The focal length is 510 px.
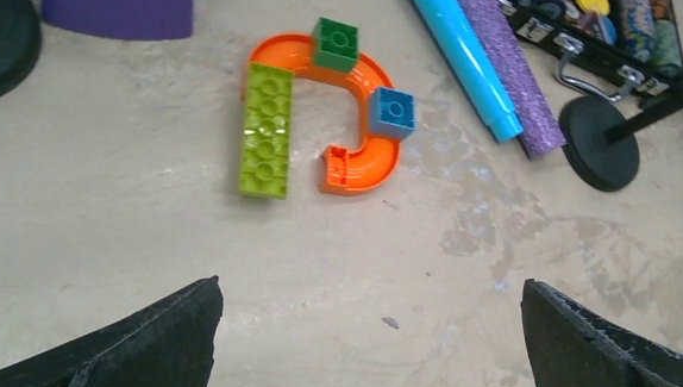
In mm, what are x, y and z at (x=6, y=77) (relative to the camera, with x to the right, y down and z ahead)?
(-196, -68, 324)

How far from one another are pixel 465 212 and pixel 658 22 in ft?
1.331

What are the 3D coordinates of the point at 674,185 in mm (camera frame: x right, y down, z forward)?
(397, -10, 568)

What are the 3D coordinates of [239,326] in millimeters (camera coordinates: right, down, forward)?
(-64, 85, 334)

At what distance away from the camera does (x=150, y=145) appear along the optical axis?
13.88 inches

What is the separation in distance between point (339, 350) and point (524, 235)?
20.7cm

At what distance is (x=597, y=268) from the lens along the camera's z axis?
47.3 cm

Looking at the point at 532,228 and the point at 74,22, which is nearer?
the point at 74,22

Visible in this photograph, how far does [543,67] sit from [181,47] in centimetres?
37.2

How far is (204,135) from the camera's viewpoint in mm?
369

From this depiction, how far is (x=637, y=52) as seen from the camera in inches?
22.39

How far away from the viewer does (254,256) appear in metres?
0.352

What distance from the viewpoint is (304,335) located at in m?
0.346

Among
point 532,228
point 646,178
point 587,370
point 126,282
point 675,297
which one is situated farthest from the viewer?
point 646,178

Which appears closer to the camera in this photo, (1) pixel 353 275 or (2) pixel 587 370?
(2) pixel 587 370

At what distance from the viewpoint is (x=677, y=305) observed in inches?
19.72

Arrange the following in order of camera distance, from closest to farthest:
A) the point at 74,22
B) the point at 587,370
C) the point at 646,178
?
the point at 587,370 < the point at 74,22 < the point at 646,178

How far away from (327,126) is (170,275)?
162 mm

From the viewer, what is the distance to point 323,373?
343 mm

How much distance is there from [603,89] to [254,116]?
0.429 m

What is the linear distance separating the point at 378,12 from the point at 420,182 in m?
0.167

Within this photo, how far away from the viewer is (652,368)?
77mm

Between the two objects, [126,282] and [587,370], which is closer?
[587,370]
